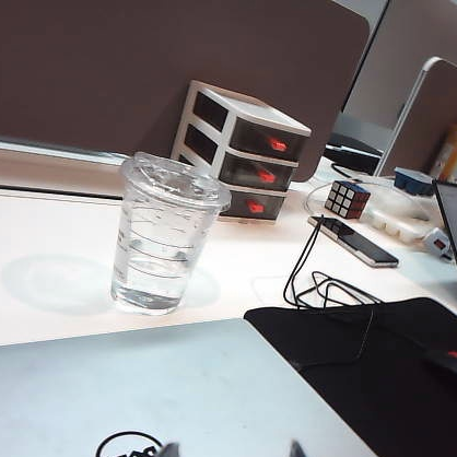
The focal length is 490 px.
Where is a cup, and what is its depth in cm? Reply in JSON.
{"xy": [165, 234], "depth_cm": 40.8}
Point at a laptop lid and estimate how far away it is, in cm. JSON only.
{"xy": [34, 416], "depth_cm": 28.2}
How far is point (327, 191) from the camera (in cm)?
112.5
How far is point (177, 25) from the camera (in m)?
0.71
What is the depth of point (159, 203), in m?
0.39
